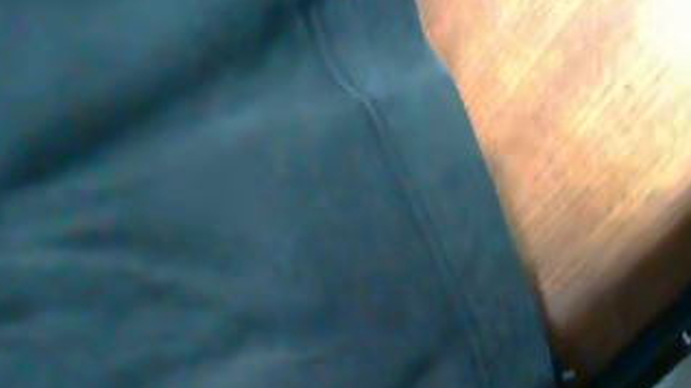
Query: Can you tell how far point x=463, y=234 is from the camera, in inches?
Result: Its depth is about 7.8 inches.
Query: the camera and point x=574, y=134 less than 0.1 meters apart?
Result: No.
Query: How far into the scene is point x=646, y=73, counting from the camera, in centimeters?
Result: 17.9 centimeters or so.
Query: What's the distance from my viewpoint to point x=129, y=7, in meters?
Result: Close to 0.178 meters.
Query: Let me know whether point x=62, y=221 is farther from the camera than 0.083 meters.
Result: Yes.
